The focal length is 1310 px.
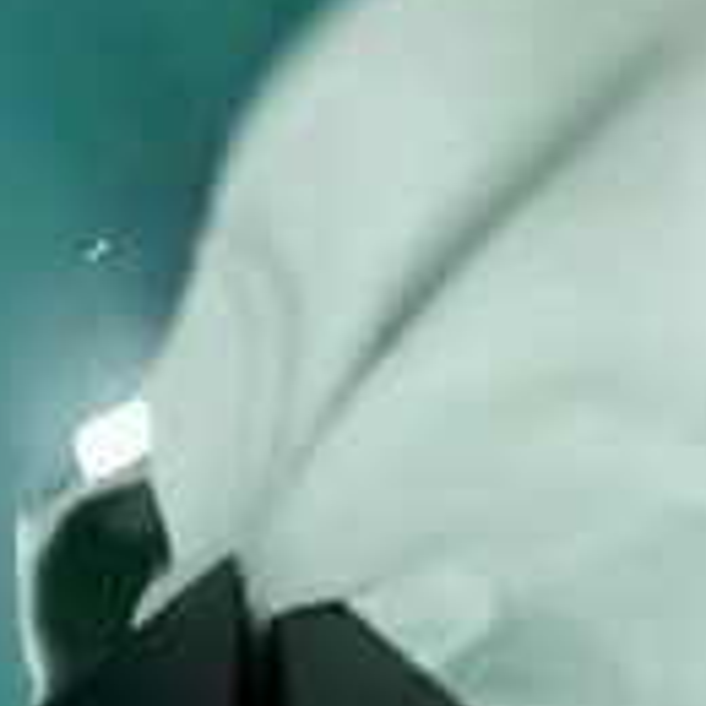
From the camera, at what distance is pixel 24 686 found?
1.105 feet

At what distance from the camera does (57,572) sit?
33.7cm

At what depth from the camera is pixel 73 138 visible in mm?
344

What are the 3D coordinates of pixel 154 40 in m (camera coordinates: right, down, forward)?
(-0.053, -0.083, 0.347)

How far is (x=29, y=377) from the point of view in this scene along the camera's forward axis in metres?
0.34

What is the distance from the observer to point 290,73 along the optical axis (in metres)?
0.34

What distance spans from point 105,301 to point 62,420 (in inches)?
1.32

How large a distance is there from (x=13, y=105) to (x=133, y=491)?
4.26 inches

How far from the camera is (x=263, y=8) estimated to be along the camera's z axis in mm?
347

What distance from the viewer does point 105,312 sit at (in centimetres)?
34.0

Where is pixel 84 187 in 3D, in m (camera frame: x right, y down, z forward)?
(-0.071, -0.044, 0.343)

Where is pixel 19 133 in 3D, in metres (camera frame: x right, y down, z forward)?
(-0.089, -0.059, 0.345)

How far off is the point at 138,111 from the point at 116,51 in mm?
18

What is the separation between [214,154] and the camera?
34.3 cm

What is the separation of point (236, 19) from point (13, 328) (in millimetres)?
101

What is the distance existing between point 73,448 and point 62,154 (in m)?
0.08

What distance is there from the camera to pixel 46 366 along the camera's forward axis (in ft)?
1.11
